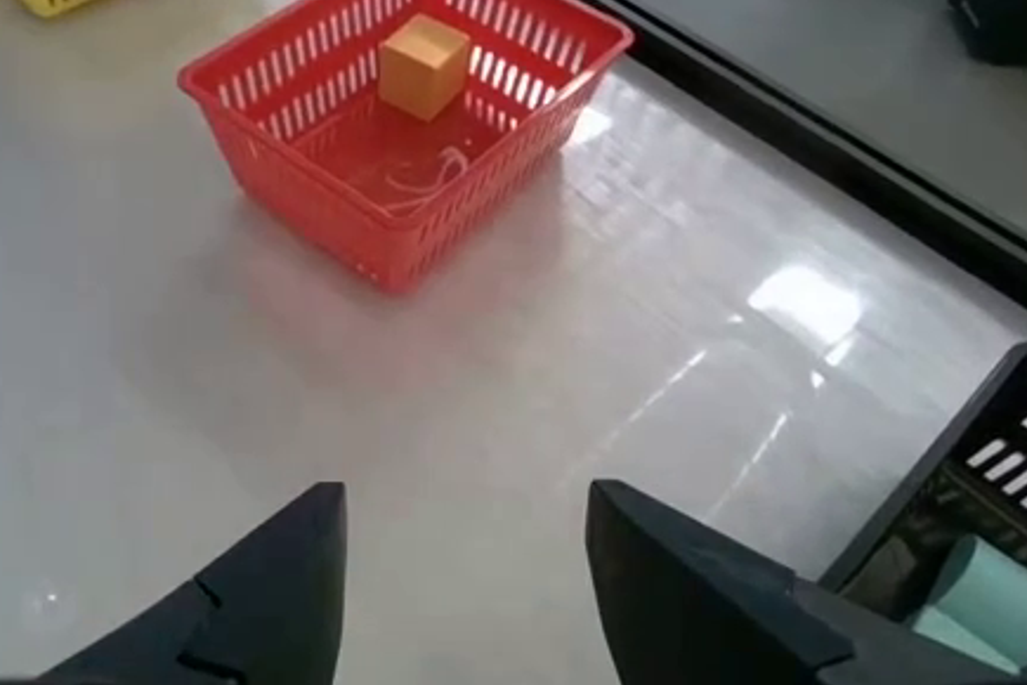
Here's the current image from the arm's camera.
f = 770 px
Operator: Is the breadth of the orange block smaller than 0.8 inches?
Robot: Nope
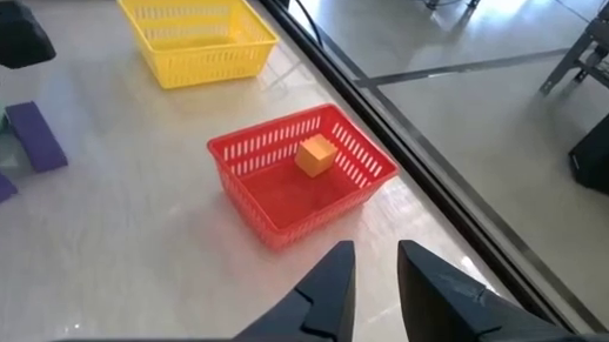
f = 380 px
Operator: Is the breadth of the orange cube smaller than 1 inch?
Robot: Nope
